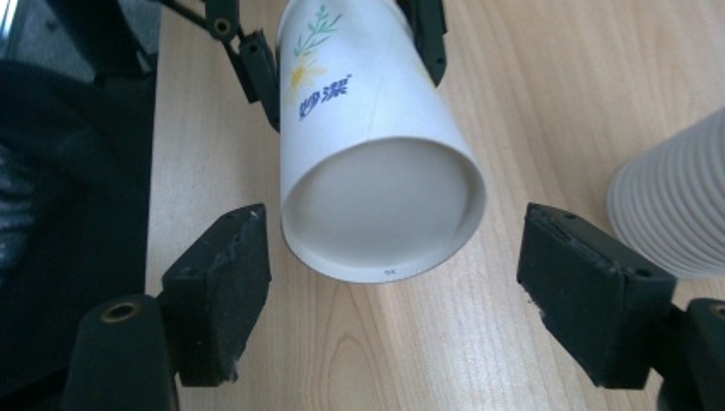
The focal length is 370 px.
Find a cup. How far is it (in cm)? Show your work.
Position in the image: (383, 190)
Endpoints: (281, 142), (462, 138)
Size in the image = √((462 - 281)² + (142 - 138)²) = 181 px
Physical size ≈ 4.8 cm
Depth = focal length × physical size / size in the image = 370 × 4.8 / 181 = 9.8 cm
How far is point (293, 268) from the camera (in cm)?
19.4
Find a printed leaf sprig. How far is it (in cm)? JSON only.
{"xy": [324, 26], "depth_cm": 11.4}
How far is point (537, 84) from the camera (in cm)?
23.4
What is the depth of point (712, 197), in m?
0.15
